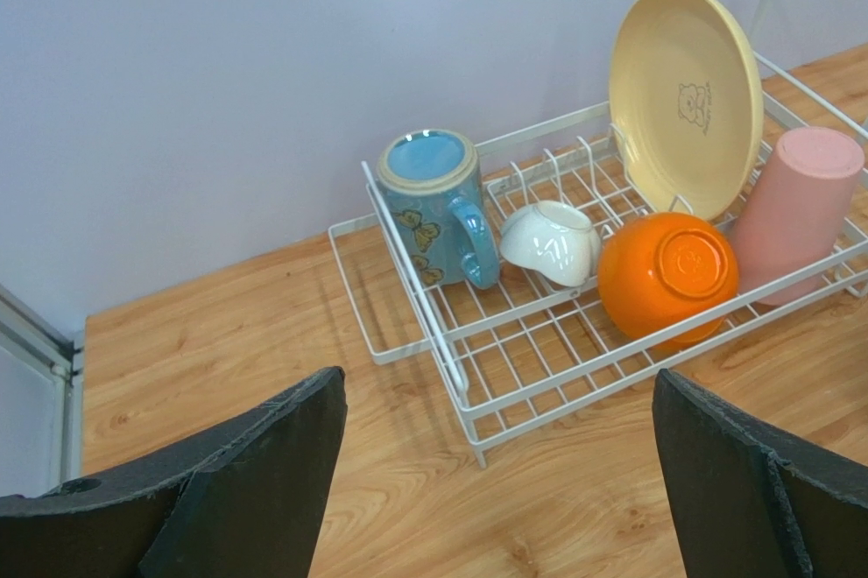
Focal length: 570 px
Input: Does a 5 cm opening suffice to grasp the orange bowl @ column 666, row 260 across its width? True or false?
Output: false
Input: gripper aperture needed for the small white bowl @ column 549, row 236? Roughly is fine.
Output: 8 cm
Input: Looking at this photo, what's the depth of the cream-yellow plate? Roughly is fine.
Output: 49 cm
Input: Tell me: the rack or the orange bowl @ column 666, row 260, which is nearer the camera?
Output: the orange bowl
